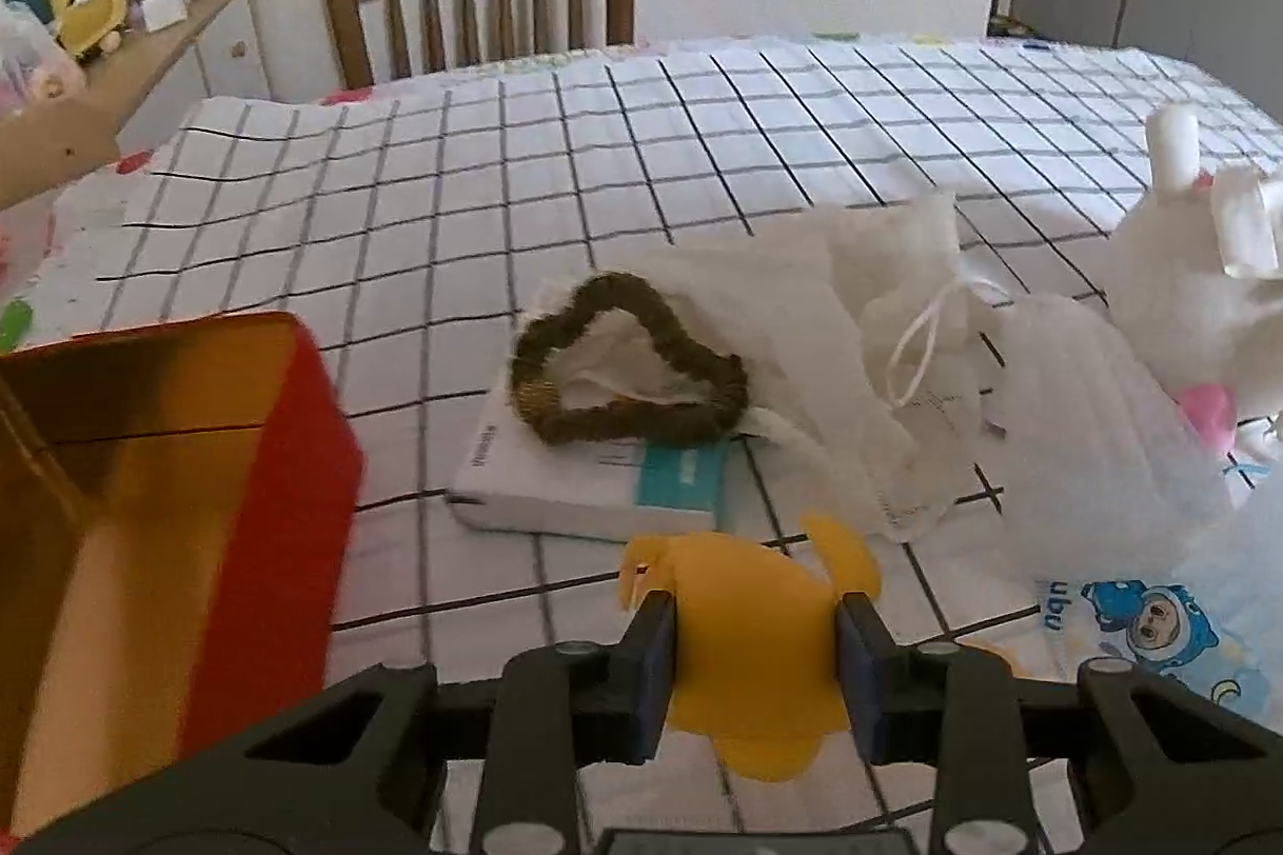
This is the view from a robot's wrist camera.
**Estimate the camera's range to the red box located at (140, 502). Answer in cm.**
Around 25.4 centimeters.

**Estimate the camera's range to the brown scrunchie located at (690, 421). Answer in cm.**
Around 25.0 centimeters.

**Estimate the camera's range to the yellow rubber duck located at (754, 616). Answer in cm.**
Around 15.1 centimeters.

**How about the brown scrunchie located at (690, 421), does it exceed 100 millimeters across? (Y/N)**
N.

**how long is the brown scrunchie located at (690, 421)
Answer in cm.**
Around 7.7 centimeters.

